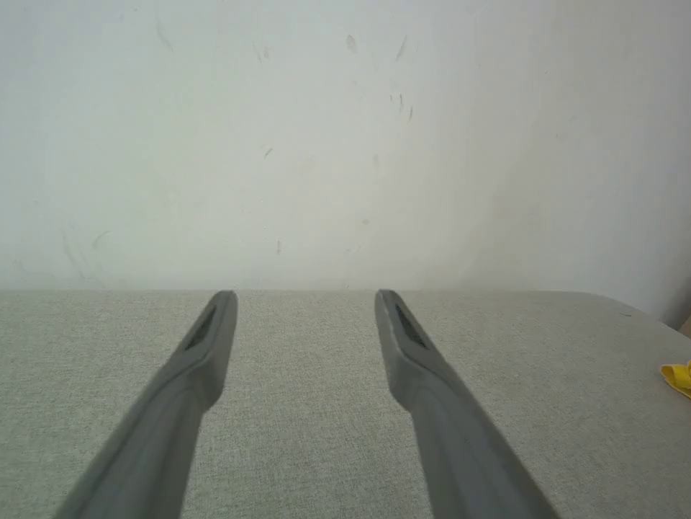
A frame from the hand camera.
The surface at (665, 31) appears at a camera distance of 535 millimeters.
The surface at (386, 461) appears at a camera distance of 207 millimeters.
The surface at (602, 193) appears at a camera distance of 658 millimeters.
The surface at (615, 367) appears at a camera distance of 333 millimeters.
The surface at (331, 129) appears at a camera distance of 445 millimeters.
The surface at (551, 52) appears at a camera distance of 493 millimeters.
